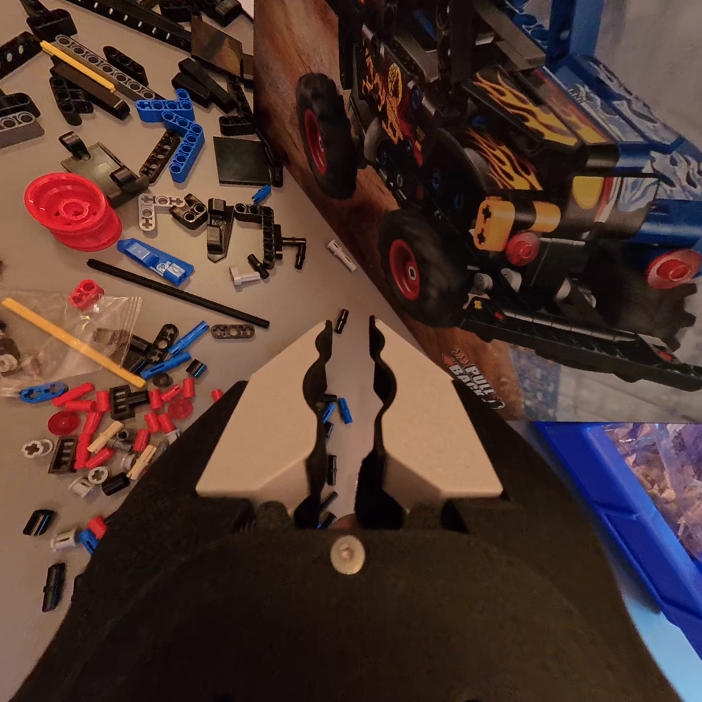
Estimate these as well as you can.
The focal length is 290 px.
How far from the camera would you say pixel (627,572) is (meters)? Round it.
The depth is 0.22 meters.
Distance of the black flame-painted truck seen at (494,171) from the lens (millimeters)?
106 millimeters from the camera.
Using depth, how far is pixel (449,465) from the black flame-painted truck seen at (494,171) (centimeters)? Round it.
About 10 centimeters apart.
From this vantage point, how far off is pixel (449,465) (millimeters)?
Roughly 68 millimeters from the viewpoint.
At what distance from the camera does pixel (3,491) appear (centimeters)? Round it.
13 centimeters from the camera.
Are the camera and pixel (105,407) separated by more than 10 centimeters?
Yes.
